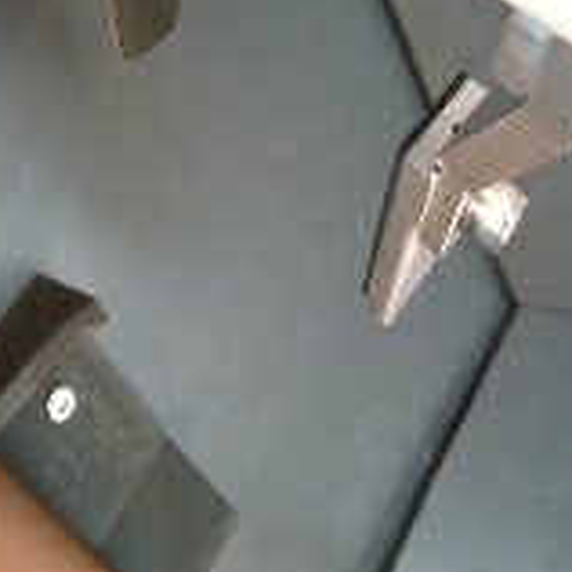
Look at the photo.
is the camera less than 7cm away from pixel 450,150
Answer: no
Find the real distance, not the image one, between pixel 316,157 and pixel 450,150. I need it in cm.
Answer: 18.4cm
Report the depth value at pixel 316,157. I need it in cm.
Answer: 29.3cm
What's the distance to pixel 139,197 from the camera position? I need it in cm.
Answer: 23.8cm
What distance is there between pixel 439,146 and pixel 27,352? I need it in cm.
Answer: 12.4cm
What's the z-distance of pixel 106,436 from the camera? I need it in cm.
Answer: 22.9cm
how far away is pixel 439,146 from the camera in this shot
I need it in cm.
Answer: 11.6cm
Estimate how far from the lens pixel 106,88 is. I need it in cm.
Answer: 22.6cm
